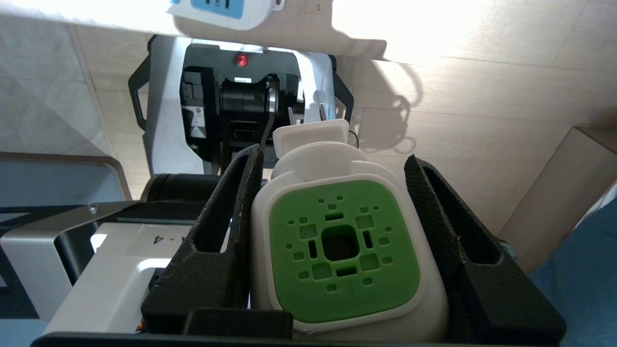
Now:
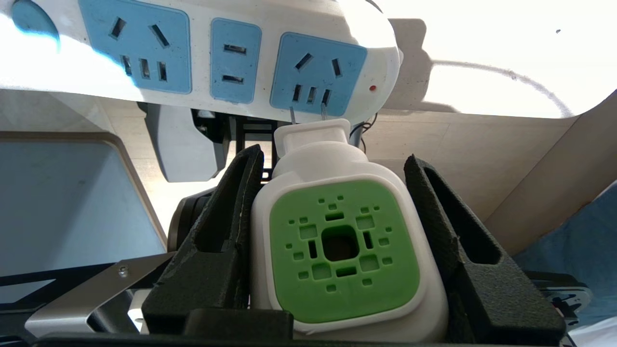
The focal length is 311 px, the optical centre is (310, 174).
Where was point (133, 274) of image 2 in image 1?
[101, 212]
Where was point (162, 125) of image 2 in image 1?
[157, 140]
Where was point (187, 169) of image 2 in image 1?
hidden
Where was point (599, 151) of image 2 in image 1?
[572, 186]
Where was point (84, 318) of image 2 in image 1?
[53, 239]
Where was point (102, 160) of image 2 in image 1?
[100, 180]
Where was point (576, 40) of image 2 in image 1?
out of view
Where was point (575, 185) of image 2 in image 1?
[556, 220]
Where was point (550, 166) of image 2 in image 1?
[531, 203]
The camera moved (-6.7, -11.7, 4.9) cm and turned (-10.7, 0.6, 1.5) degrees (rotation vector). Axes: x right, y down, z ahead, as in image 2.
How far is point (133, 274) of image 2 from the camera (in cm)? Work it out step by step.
Match in image 1: (101, 212)
Lens distortion: small
Without the rotation = (101, 212) rotated by (10.7, -0.6, -1.5) degrees = (98, 159)
Disparity in y = 159 - 274 = -115 px
Pixels from centre = 159 - 174 = -15 px
Depth = (focal length * move down - pixels from centre * move ahead) / disparity = (311 * (-11.7) - (-15) * 4.9) / (-115) = (-3638.7 - (-73.5)) / (-115) = -3565.2 / (-115) = 31.0 cm
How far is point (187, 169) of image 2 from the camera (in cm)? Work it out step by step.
Match in image 1: hidden, so can't triangulate
Depth by eye ≈ 89.9 cm
